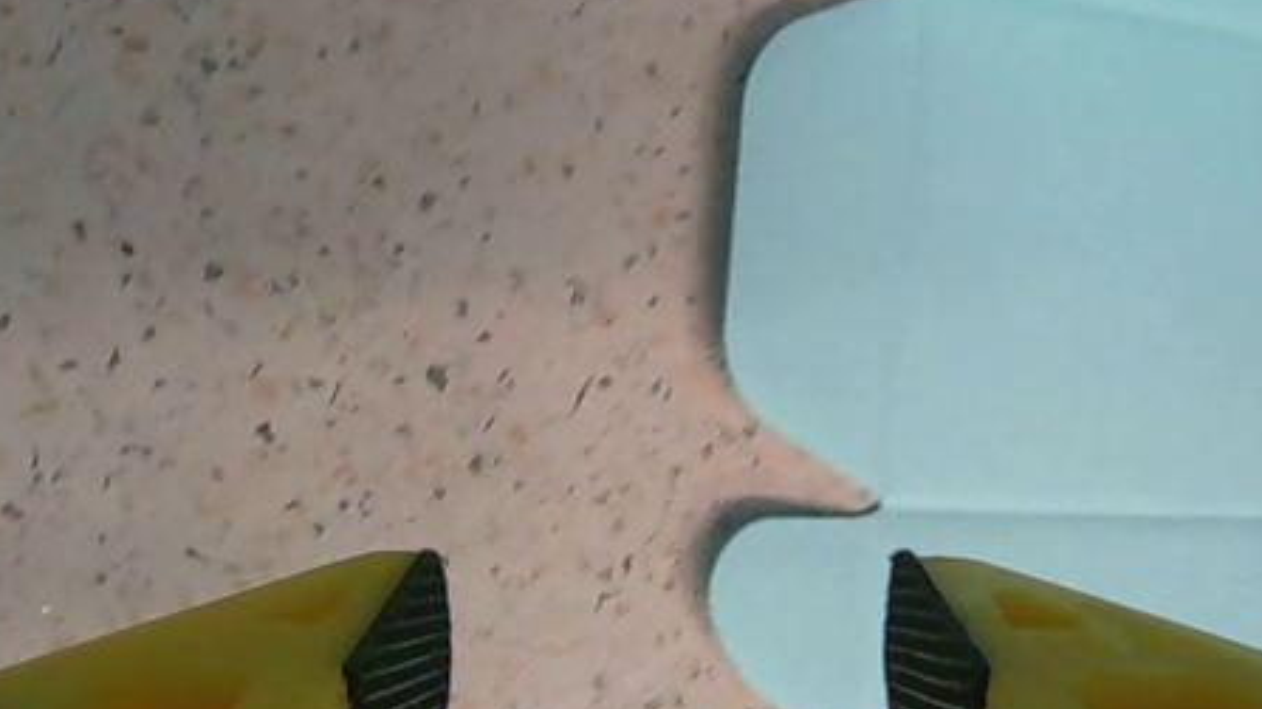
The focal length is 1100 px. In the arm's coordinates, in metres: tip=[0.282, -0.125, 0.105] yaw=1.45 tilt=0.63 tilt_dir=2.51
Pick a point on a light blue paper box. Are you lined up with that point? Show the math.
Light blue paper box: at (1164, 292)
Spot straight below the gripper: (478, 450)
Offset right in the picture ≈ 0.140 m
Offset up in the picture ≈ 0.026 m
Picture right, in the arm's axes = (cos(yaw), sin(yaw)) = (cos(1.45), sin(1.45)) = (0.121, 0.993)
Picture up, in the arm's axes = (-sin(yaw), cos(yaw)) = (-0.993, 0.121)
Move = offset right × picture right + offset up × picture up = 0.140 × (0.121, 0.993) + 0.026 × (-0.993, 0.121) = (-0.009, 0.142) m
New position = tip + move = (0.282, -0.125) + (-0.009, 0.142) = (0.273, 0.017) m
Length of the move = √((-0.009)² + 0.142²) = 0.142 m
Lined up (within 0.02 m)? 0.142 ≥ 0.02, so no
